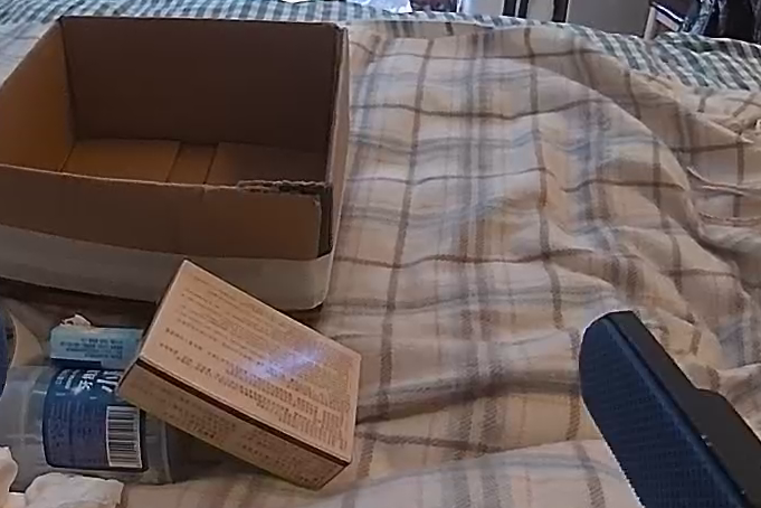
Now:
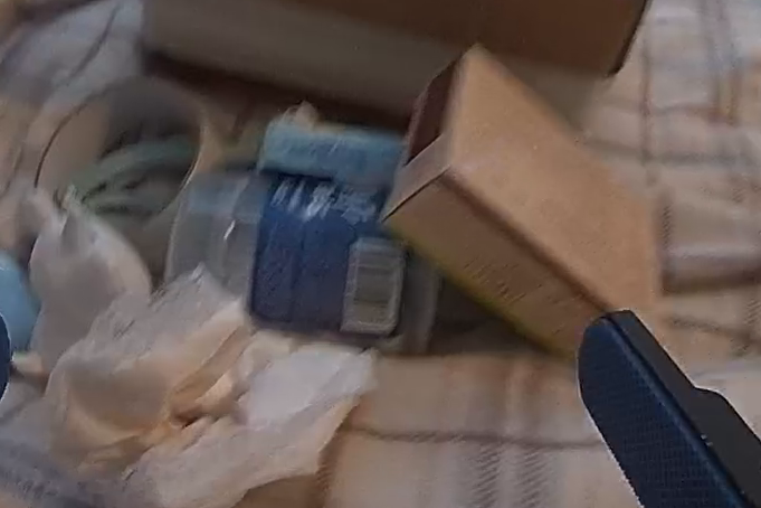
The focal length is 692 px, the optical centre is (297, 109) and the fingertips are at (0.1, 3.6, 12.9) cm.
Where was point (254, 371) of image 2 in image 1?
[35, 495]
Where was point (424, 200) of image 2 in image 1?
[133, 378]
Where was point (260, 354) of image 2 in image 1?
[42, 484]
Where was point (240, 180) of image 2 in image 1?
[38, 370]
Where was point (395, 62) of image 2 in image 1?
[153, 271]
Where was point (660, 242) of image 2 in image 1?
[377, 381]
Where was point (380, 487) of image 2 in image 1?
out of view
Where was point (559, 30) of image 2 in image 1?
[264, 233]
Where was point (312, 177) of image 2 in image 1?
[85, 363]
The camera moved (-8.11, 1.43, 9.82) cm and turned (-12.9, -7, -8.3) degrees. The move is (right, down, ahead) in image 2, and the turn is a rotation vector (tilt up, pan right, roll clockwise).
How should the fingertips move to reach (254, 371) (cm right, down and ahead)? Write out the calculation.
Same point in image 1: (35, 495)
Lens distortion: too large to triangulate
Depth: about 15.8 cm
Right of the camera: about -1.0 cm
Down from the camera: about 6.3 cm
From the fingertips = (right, down, depth) - fingertips = (-1.0, 6.3, 15.8) - (0.1, 3.6, 12.9) = (-1.1, 2.7, 2.9) cm
If I closed now, would that point be between the fingertips? no
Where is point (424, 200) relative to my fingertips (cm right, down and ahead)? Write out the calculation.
Same point in image 1: (133, 378)
Lens distortion: too large to triangulate
Depth: about 19.5 cm
Right of the camera = (x - centre x) * depth / focal length = (424 - 297) * 19.5 / 692 = 3.6 cm
Down from the camera = (y - centre y) * depth / focal length = (200 - 109) * 19.5 / 692 = 2.6 cm
From the fingertips = (right, down, depth) - fingertips = (3.6, 2.6, 19.5) - (0.1, 3.6, 12.9) = (3.5, -1.0, 6.6) cm
If I closed now, would that point be between the fingertips? no
